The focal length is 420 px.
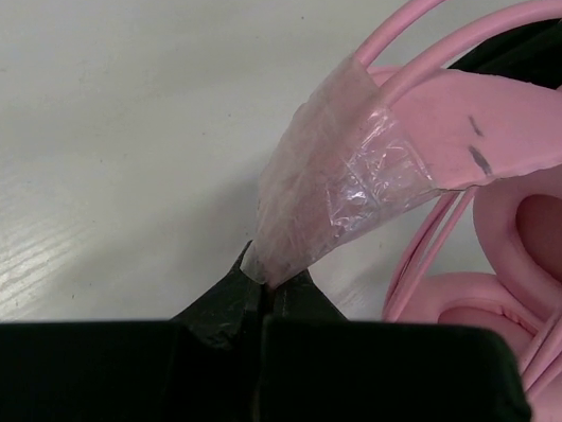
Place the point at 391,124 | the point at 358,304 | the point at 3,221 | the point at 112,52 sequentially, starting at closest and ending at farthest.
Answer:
the point at 391,124, the point at 3,221, the point at 112,52, the point at 358,304

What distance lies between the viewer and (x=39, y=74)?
9.82 inches

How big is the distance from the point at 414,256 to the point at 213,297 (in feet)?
0.504

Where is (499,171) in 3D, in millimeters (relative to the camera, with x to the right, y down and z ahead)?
(56, -10, 104)

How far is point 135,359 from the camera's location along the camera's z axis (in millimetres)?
33

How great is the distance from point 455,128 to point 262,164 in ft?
0.684

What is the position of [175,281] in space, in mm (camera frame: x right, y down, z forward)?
(-67, 45, 268)

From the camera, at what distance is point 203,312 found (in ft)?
0.279

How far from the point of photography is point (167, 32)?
0.287 metres

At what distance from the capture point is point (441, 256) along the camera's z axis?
36.9cm

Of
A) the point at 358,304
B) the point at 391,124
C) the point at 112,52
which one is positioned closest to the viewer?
the point at 391,124

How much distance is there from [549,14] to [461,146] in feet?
0.139

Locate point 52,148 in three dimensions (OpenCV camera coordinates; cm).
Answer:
(-13.5, -3.7, 24.7)

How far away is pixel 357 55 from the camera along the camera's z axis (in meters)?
0.107

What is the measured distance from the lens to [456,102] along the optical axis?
110 mm

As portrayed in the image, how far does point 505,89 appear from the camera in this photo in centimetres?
11.6

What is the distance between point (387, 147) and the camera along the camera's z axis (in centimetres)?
9.8

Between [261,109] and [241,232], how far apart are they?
9.4 cm

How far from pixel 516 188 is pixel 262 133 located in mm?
180

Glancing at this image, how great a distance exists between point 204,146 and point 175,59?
63 millimetres

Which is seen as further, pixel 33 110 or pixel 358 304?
pixel 358 304

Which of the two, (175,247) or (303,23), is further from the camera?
(303,23)

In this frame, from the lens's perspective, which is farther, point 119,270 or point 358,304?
point 358,304
